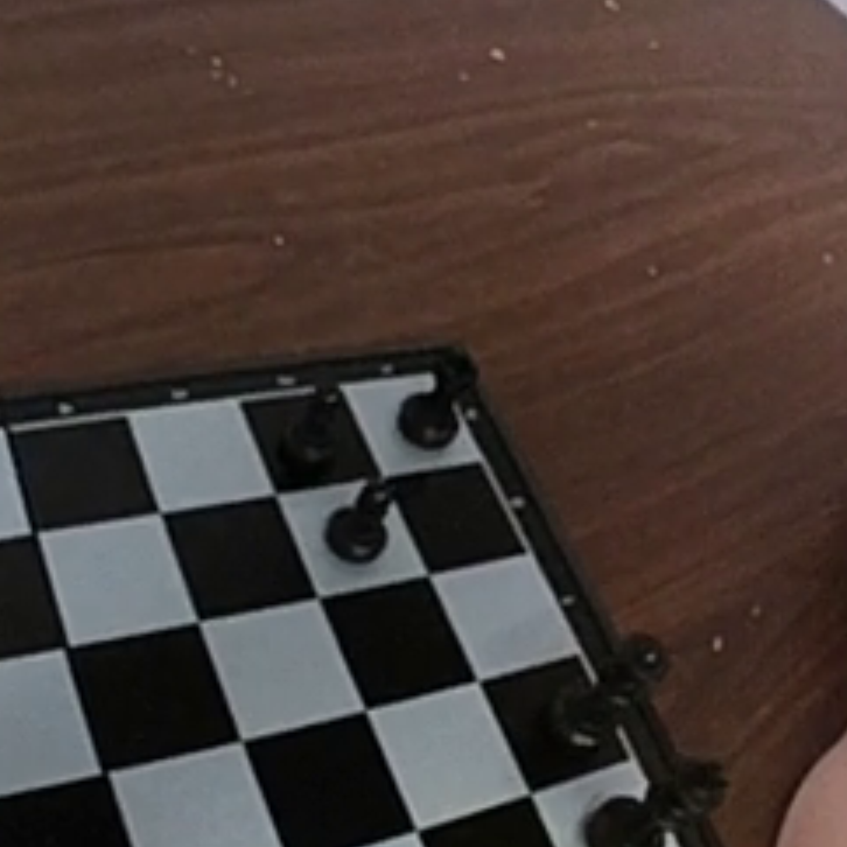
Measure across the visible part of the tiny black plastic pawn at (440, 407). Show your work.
Real size ≈ 2.7 cm
Opposite edges: (410, 442), (473, 372)
Size in pixels = √((473 - 410)² + (442 - 372)²) = 94 px
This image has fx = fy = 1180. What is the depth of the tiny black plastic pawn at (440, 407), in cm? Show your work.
Depth = focal length · real size / size in pixels = 1180 · 2.7 / 94 = 33.9 cm
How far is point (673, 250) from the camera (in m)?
0.456
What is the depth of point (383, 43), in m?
0.485
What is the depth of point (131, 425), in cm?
30.4
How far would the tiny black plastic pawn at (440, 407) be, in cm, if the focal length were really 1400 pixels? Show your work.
Depth = focal length · real size / size in pixels = 1400 · 2.7 / 94 = 40.2 cm
